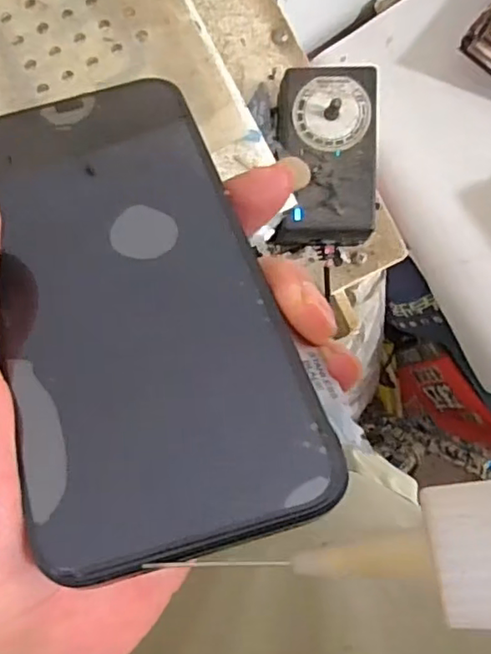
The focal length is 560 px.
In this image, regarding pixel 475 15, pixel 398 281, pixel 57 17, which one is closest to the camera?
pixel 57 17

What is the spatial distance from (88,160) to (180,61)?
6.7cm

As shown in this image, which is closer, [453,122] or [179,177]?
[179,177]

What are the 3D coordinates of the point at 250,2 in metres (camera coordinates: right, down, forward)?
(-0.002, -0.189, 0.358)

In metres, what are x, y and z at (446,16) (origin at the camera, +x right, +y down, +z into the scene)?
(0.251, -0.404, 0.842)

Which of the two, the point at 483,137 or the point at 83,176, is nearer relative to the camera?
the point at 83,176

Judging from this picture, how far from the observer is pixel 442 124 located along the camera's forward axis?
843 mm

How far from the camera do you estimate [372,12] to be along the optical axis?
0.864 metres

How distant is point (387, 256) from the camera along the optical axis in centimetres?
35.1

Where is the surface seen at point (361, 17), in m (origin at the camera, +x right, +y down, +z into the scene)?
(0.147, -0.423, 0.865)

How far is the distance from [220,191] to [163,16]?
0.302 feet

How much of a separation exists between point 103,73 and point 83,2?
2.7cm

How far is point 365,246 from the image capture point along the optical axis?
34.8 cm

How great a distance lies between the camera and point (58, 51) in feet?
0.677

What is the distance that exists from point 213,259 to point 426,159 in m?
0.780

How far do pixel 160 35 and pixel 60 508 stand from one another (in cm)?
17.4

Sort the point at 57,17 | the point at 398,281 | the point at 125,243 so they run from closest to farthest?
the point at 125,243
the point at 57,17
the point at 398,281

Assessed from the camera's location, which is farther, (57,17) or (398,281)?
(398,281)

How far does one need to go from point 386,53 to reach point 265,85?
0.584 meters

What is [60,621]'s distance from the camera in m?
0.125

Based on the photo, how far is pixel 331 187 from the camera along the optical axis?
1.035 feet

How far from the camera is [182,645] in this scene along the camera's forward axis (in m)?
0.252

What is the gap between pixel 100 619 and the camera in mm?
132
